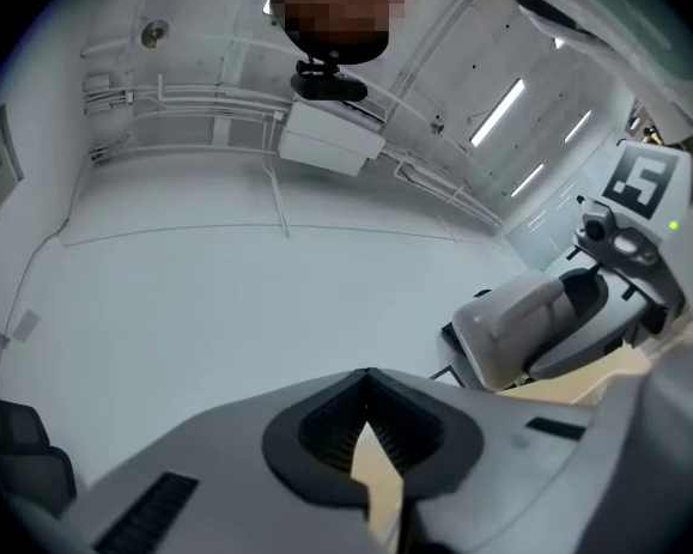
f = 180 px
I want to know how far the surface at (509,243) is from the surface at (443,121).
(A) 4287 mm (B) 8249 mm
A
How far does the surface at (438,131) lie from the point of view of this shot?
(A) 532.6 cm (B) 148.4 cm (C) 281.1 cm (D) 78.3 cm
B
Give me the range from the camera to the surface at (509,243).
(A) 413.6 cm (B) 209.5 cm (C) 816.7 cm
A
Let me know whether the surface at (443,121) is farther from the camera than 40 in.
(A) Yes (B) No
A
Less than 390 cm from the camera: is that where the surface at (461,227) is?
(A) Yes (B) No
A
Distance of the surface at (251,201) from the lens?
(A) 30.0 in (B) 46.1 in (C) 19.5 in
B
